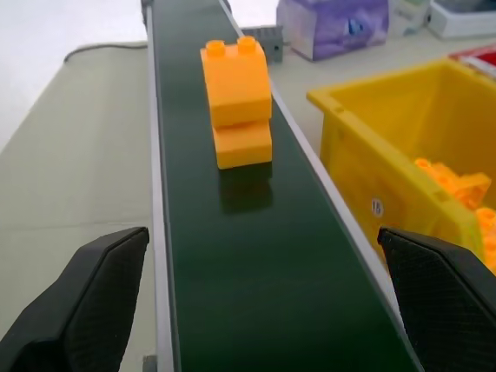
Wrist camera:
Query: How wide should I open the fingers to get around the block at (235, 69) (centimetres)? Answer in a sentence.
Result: The block at (235, 69) measures 3.0 cm across.
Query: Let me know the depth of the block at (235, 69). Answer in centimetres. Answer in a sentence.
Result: Looking through the camera, the block at (235, 69) is about 16.2 cm away.
